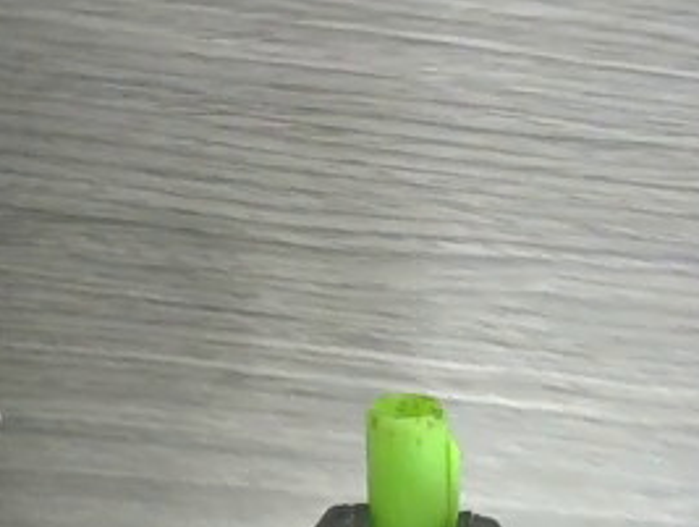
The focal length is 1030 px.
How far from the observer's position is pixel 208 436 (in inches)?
8.31

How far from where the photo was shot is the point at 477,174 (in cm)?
21.2

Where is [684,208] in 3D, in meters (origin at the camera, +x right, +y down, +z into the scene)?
(0.071, -0.011, 0.216)

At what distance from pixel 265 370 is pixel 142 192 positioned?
0.042 m

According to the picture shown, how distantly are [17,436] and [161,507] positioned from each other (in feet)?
0.105

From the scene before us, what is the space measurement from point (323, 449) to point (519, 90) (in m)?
0.084

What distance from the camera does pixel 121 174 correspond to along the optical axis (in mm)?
206

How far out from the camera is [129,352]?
20.8 cm

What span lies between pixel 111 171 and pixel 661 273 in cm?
11.5

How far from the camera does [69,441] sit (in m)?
0.208

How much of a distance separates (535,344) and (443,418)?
0.083m

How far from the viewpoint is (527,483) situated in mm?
218

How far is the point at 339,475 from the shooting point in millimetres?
214

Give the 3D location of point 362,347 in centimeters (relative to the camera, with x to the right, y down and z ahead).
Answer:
(0.3, 1.8, 21.3)

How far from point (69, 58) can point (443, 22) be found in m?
0.072

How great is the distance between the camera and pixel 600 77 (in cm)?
21.3

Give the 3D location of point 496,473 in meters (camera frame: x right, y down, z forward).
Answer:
(0.032, 0.045, 0.217)

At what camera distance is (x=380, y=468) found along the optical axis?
137mm
